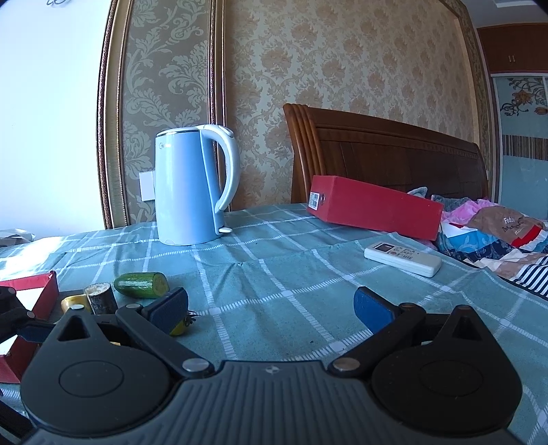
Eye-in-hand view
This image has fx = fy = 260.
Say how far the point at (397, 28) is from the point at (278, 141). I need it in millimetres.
It comes to 1124 mm.
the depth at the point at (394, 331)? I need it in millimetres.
Roughly 71 mm from the viewpoint.
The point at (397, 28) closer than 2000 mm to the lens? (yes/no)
Yes
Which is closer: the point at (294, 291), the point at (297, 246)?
Closer: the point at (294, 291)
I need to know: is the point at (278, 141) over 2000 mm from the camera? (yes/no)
No
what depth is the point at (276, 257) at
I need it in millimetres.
Roughly 396 mm.
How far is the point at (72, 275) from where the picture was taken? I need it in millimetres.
Roughly 336 mm.
